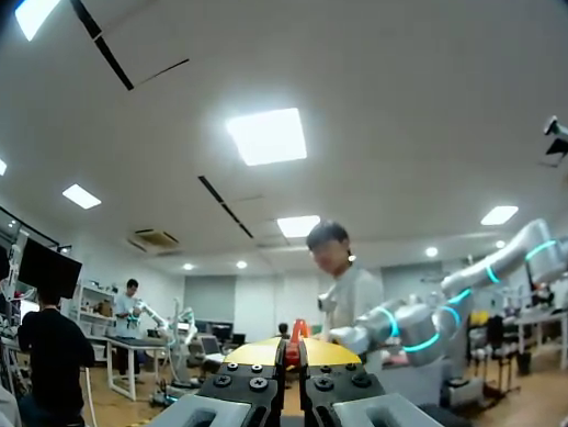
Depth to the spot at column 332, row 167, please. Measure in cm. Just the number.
234.8
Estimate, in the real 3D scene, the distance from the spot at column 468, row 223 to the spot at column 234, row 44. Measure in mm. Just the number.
4523
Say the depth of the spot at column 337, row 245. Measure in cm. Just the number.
97.7
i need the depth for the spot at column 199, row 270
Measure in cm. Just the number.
519.0
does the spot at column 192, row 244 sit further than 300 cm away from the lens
yes
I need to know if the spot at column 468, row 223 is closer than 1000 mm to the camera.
no
